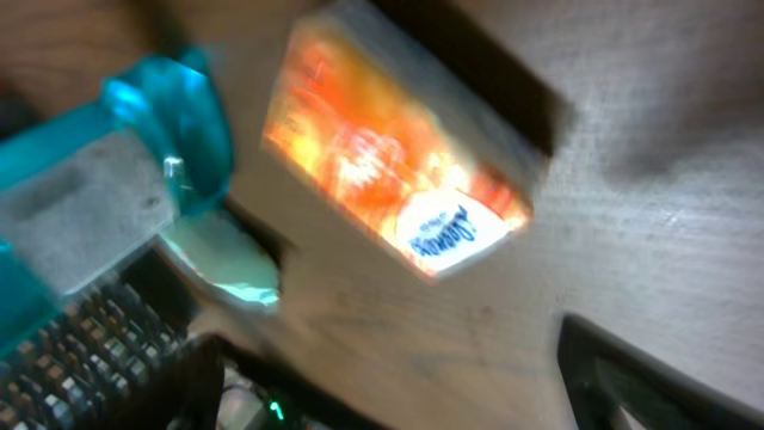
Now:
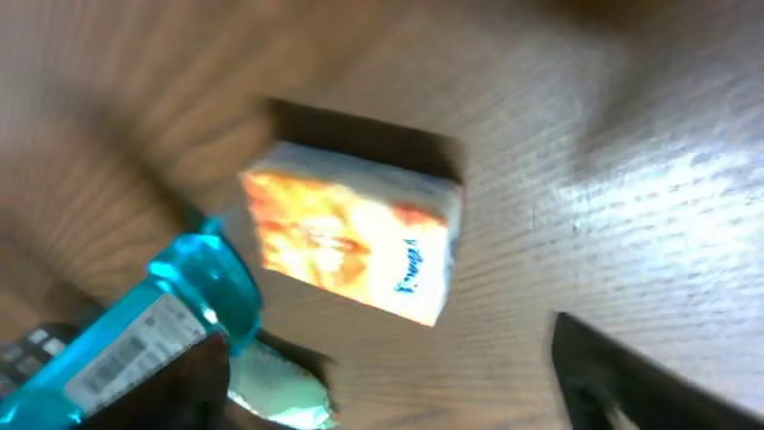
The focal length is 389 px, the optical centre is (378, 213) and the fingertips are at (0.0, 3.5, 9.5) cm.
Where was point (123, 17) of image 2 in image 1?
out of view
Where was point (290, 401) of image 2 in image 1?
[240, 275]
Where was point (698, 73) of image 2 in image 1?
out of view
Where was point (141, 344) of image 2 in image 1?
[86, 178]
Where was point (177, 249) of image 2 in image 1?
[149, 74]
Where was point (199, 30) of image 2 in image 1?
out of view
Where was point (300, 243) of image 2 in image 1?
[331, 136]
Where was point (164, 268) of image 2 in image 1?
[129, 92]
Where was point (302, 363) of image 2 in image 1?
[260, 240]
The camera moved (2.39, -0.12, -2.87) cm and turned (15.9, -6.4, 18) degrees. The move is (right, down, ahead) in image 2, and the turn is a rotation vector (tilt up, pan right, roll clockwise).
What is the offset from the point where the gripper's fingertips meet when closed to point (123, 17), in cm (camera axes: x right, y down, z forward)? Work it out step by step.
Match in image 1: out of view, so can't triangulate
Depth ≈ 15.0 cm
Right of the camera ≈ -10.0 cm
Down from the camera ≈ -7.7 cm
From the fingertips = (right, down, depth) - fingertips = (-10.0, -7.7, 15.0) - (0.0, 3.5, 9.5) = (-10.0, -11.2, 5.5) cm
Between the fingers? no
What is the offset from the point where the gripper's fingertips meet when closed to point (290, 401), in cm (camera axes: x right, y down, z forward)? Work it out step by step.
Match in image 1: (240, 275)
Lens distortion: small
Without the rotation = (240, 275) rotated by (-15.9, 6.4, -18) degrees = (320, 426)
Disparity in x = 320 - 290 = 30 px
Pixels from centre = 320 - 378 = -58 px
Depth = (focal length × move right - pixels from centre × move ahead) / disparity = (389 × 2.39 - (-58) × (-2.87)) / 30 = (929.71 - 166.46) / 30 = 763.25 / 30 = 25.4 cm
Right of the camera ≈ -5.8 cm
Down from the camera ≈ 12.5 cm
From the fingertips = (right, down, depth) - fingertips = (-5.8, 12.5, 25.4) - (0.0, 3.5, 9.5) = (-5.8, 9.0, 15.9) cm
Between the fingers? no
